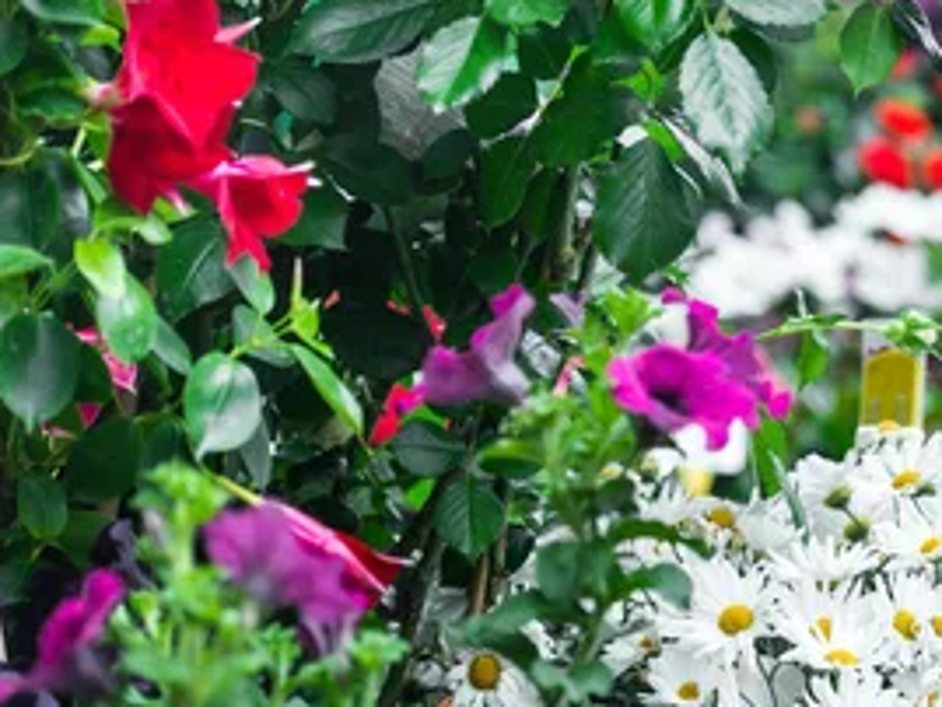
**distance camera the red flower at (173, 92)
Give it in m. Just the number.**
1.56

